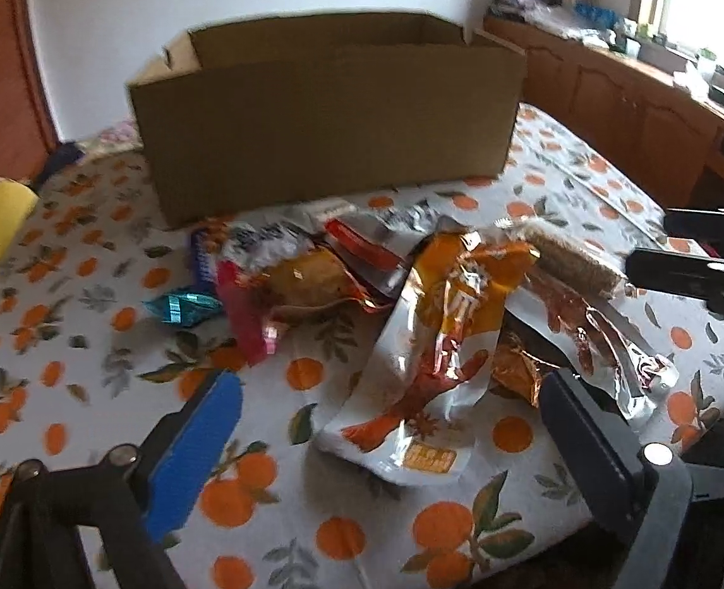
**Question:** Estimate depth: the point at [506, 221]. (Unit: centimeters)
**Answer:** 28.9

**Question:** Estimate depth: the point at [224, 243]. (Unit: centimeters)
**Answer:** 24.6

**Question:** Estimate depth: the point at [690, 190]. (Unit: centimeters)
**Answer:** 94.2

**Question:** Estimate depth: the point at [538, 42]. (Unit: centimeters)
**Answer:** 143.8

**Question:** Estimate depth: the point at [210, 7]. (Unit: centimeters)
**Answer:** 141.3

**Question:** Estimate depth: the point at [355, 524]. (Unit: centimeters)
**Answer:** 14.8

